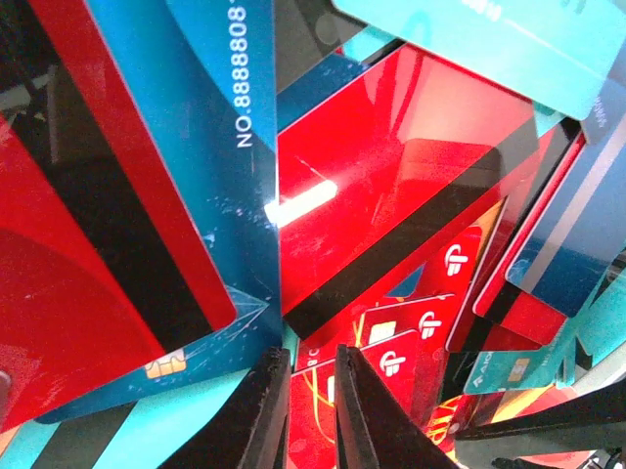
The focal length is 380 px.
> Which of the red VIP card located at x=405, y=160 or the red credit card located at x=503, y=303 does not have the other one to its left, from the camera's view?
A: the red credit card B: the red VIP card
B
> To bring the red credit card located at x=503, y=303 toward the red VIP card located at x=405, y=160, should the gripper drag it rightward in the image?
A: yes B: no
B
